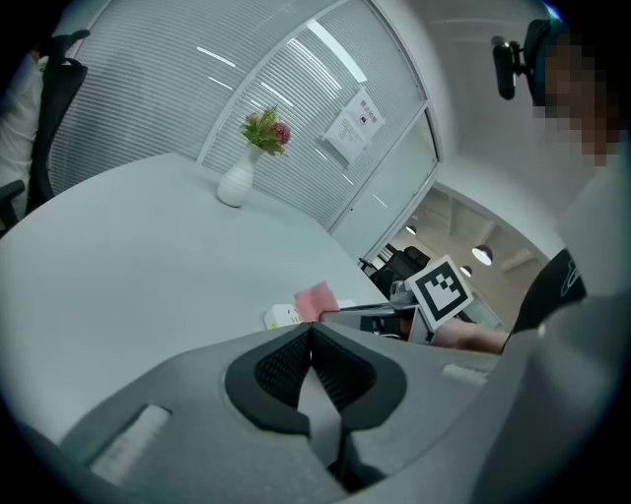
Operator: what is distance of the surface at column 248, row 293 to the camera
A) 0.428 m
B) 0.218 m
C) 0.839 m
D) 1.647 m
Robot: B) 0.218 m
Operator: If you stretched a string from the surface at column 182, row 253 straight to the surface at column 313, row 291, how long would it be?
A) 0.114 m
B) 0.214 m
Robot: B) 0.214 m
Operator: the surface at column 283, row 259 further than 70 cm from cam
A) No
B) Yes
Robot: A) No
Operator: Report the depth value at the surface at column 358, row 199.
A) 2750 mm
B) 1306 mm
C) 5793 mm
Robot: B) 1306 mm
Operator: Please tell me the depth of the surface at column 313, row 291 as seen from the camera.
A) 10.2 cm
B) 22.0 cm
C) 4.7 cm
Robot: B) 22.0 cm
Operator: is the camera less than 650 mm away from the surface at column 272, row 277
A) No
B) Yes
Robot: B) Yes
